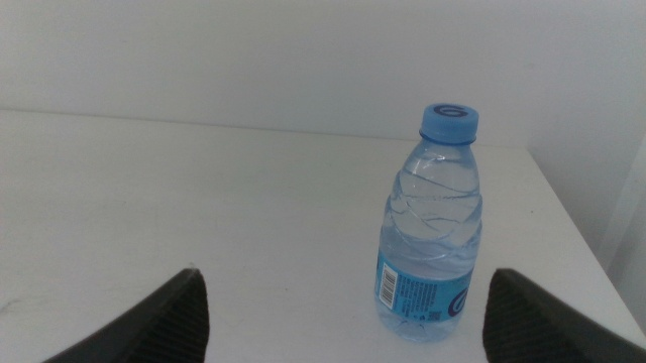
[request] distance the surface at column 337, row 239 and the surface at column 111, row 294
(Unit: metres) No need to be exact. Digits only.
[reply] 0.19
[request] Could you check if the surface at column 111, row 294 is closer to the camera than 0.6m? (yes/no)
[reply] Yes
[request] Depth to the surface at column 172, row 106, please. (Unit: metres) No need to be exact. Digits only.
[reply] 0.65
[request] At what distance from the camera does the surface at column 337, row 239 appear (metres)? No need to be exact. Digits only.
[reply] 0.42
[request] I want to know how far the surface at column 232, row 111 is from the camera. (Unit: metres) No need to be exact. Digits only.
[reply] 0.64
